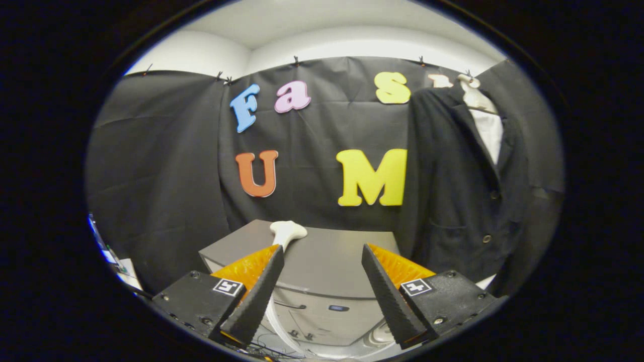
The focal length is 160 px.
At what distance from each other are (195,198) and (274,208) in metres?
0.526

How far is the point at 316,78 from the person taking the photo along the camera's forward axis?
752 millimetres

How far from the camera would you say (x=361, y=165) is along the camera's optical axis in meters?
0.782

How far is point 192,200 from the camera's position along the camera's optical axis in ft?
2.366

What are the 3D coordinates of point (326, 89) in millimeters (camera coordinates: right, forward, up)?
(-2, 757, 602)

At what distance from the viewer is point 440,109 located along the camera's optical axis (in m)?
0.271

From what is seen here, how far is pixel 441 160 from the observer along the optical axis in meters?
0.282

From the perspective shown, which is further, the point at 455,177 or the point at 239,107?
the point at 239,107

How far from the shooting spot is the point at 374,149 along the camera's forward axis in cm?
75.6

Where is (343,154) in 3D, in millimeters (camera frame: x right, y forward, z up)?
(83, 795, 165)

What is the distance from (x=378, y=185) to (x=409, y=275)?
72.5 cm

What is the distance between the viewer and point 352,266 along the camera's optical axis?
337mm

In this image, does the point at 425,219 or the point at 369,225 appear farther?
the point at 369,225

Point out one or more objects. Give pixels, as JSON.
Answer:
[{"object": "pale hose", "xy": [275, 321]}, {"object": "booth wall", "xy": [161, 166]}]

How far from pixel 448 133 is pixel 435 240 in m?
0.277

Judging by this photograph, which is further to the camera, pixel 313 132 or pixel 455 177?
pixel 313 132

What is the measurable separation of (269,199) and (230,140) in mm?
533

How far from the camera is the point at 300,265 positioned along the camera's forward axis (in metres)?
0.341
